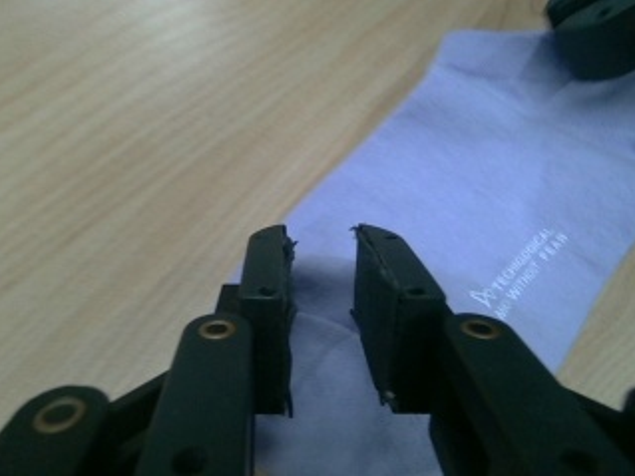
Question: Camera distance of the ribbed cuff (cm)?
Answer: No ribbed cuff in view

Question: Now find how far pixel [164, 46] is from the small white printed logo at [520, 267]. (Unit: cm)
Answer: 15.3 cm

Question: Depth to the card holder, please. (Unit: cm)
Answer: Not in the image

